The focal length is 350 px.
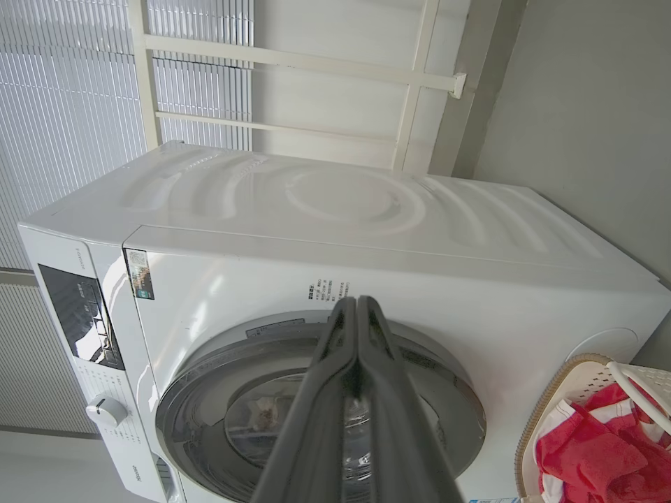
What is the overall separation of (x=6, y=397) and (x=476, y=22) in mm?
2799

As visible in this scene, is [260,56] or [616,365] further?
[260,56]

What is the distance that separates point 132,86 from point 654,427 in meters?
1.504

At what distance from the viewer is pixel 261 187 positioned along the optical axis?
0.562 metres

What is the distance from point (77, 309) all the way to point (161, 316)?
0.367ft

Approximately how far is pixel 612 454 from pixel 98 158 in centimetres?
159.1

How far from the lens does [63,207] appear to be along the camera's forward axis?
16.99 inches

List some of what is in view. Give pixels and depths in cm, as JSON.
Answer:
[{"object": "washing machine", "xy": [353, 216], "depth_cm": 50.2}, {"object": "railing", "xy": [290, 63], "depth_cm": 104.0}, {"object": "red clothes", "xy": [605, 454], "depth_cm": 39.2}]

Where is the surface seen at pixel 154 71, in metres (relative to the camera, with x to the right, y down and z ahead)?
(-0.581, -0.580, 1.096)

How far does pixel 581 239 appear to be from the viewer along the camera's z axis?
52.3cm

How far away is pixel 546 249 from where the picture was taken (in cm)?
47.9

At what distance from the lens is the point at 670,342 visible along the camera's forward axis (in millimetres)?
429

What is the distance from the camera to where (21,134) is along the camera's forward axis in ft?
3.962

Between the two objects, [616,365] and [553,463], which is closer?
[616,365]

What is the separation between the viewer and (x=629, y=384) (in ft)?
1.128

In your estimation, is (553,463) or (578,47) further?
(578,47)

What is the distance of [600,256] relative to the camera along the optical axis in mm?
476

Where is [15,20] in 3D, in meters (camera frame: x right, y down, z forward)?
(-1.016, -0.732, 1.040)
